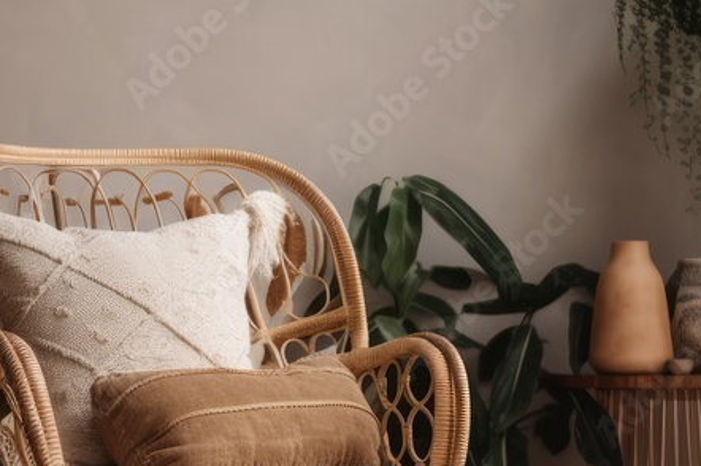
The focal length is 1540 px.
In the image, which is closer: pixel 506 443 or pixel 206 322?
pixel 206 322

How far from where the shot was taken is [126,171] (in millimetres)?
3233

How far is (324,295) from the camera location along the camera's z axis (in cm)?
335

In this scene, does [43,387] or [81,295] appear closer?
[43,387]

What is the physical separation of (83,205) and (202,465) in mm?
1302

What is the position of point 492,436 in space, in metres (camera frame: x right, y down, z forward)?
(0.29, 0.42, 3.15)

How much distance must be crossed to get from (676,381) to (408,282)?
0.60 m

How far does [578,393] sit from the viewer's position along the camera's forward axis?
3.24 meters

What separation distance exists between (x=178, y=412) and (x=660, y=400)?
1.45 metres

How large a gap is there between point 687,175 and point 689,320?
0.48 m

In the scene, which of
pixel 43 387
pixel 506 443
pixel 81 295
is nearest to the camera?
pixel 43 387

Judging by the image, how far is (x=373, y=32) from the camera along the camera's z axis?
139 inches

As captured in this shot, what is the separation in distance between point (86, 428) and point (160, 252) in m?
0.36

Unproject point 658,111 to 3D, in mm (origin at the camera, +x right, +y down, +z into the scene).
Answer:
(699, -273, 3532)

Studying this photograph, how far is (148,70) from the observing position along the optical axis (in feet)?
11.4

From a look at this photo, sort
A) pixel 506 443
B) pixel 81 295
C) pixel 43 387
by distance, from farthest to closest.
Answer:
pixel 506 443, pixel 81 295, pixel 43 387

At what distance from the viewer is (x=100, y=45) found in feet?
11.4

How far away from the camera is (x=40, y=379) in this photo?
2085 mm

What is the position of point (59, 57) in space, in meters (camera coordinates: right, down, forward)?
(-0.65, -0.39, 3.47)

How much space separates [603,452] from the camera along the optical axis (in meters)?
3.16

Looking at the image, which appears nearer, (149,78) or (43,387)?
(43,387)

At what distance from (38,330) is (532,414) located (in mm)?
1365

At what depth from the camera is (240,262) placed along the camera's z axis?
2.72 m
